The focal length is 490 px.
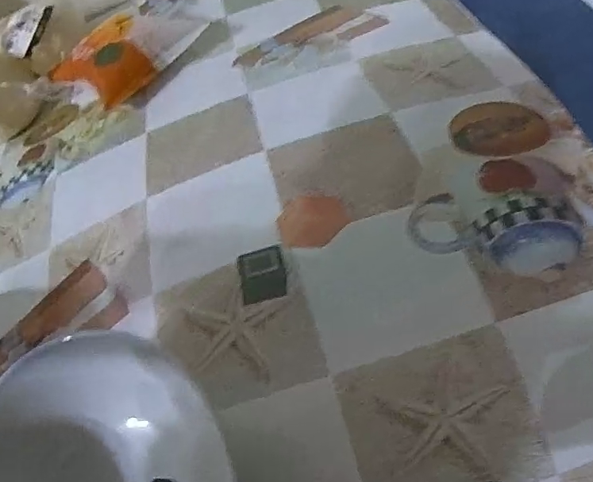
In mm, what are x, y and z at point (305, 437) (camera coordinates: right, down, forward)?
(3, 69, 163)

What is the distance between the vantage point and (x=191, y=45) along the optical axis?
34.4 centimetres

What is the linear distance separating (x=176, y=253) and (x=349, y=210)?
8.2 centimetres

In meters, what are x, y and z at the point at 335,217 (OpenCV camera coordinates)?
(0.017, -0.010, 0.213)

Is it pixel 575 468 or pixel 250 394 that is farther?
pixel 250 394

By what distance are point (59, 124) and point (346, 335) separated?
0.281m

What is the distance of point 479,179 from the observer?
0.208m

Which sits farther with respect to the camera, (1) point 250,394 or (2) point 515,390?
(1) point 250,394

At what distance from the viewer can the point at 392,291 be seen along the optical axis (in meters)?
0.187

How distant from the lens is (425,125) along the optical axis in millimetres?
234

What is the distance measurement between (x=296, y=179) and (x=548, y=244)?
4.64 inches

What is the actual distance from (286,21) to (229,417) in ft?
0.911

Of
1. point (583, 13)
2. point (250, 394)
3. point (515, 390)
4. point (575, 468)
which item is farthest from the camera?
point (583, 13)

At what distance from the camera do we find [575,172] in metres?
0.200

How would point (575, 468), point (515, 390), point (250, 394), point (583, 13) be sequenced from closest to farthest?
1. point (575, 468)
2. point (515, 390)
3. point (250, 394)
4. point (583, 13)

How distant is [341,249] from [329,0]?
23.2cm

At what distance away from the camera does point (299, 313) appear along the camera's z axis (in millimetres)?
191

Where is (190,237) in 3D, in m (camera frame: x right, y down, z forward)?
(-0.050, -0.003, 0.228)

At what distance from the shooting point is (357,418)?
0.162m

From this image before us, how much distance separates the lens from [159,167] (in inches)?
10.46

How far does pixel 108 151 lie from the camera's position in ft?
0.953

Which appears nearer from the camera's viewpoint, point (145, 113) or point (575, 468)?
point (575, 468)

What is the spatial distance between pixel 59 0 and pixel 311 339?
376mm
